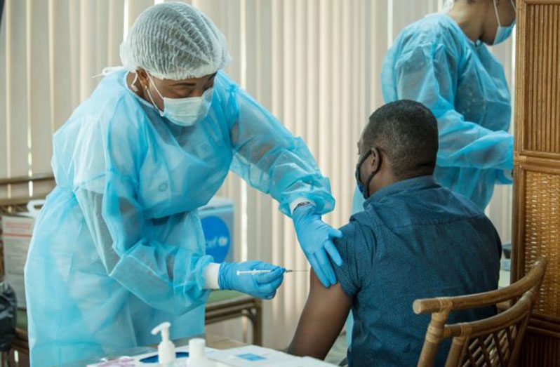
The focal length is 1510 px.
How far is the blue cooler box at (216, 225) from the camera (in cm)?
539.4
